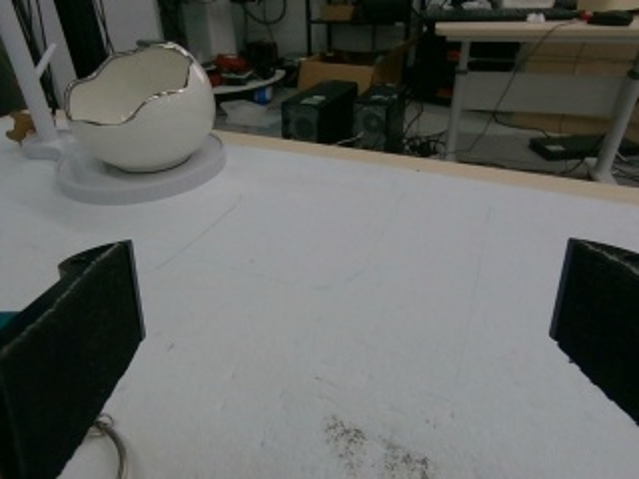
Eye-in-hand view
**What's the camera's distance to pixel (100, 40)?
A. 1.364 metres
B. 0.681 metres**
A. 1.364 metres

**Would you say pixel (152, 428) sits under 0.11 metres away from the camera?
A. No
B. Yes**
A. No

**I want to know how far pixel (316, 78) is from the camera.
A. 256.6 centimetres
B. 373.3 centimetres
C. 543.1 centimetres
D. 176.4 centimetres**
A. 256.6 centimetres

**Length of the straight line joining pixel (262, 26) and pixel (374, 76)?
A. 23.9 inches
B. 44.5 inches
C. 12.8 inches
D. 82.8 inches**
B. 44.5 inches

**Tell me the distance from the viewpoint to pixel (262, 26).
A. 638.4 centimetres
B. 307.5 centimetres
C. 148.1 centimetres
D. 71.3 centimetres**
B. 307.5 centimetres

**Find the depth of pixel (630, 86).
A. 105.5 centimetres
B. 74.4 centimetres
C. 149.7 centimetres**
C. 149.7 centimetres

